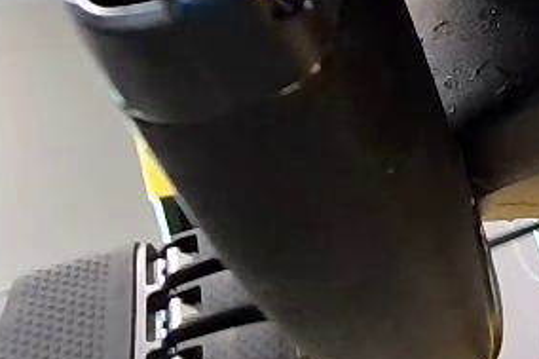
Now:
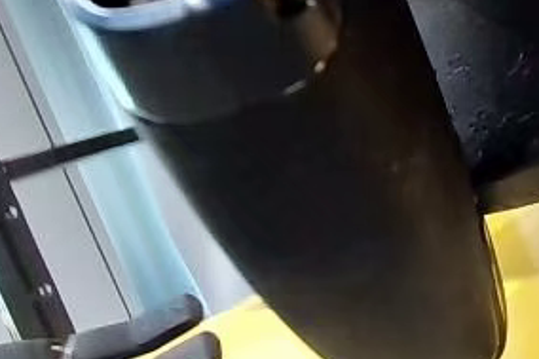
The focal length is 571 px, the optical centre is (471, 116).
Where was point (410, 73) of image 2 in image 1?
on the gripper
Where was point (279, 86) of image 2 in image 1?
on the gripper
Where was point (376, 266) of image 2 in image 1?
on the gripper
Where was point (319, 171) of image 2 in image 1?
on the gripper
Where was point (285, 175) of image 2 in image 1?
on the gripper
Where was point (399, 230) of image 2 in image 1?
on the gripper
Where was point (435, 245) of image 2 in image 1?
on the gripper
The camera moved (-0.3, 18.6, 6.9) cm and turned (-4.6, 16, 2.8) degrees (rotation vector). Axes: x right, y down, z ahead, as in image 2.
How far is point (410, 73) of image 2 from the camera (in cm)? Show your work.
Match in image 1: it moves with the camera, so can't triangulate
Depth by eye ≈ 6.8 cm
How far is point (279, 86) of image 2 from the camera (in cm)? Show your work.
Match in image 1: it moves with the camera, so can't triangulate
Depth by eye ≈ 5.8 cm
